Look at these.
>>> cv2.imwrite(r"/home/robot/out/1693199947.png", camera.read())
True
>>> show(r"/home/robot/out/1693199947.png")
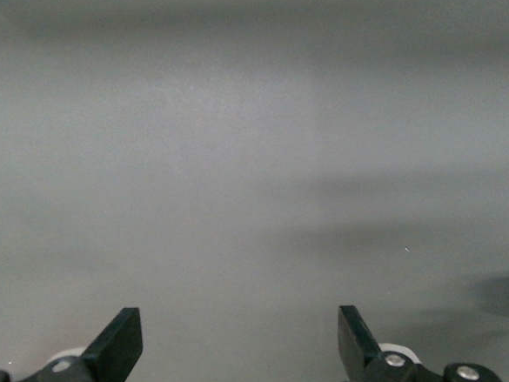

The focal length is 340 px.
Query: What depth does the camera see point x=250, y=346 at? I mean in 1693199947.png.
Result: 56.7 centimetres
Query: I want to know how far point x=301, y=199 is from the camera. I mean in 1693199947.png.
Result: 51.1 centimetres
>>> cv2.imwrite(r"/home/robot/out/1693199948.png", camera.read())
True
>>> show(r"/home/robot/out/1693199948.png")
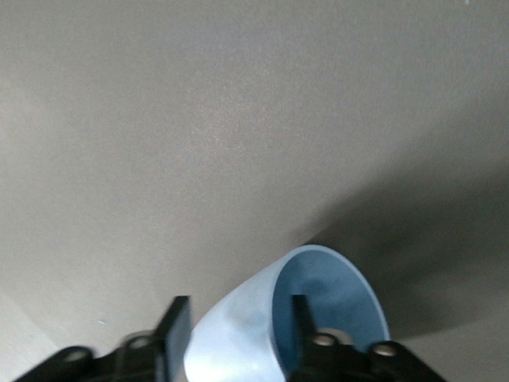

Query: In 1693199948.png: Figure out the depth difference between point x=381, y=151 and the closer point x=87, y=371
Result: 4.7 centimetres
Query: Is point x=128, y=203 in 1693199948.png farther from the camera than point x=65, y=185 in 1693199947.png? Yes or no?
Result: no
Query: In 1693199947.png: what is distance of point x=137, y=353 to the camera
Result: 15.0 centimetres
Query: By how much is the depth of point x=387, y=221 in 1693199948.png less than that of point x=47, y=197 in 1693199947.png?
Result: 37.9 centimetres
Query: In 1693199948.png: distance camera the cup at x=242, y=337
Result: 15.0 centimetres
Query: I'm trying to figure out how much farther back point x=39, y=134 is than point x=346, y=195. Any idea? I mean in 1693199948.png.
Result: 9.6 centimetres
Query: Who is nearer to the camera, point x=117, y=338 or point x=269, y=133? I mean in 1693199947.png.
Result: point x=117, y=338
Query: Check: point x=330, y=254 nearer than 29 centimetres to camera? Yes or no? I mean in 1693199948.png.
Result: yes
